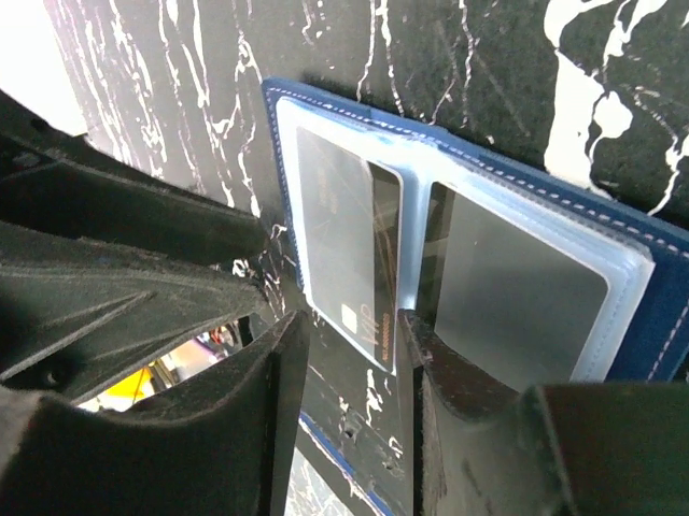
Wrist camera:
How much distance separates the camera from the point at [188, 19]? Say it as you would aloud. Twenty-three centimetres
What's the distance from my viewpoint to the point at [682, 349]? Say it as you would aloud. Nine centimetres
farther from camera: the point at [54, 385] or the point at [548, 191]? The point at [54, 385]
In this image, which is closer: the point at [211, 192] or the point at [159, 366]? The point at [211, 192]
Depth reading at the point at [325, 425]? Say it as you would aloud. Thirty-one centimetres
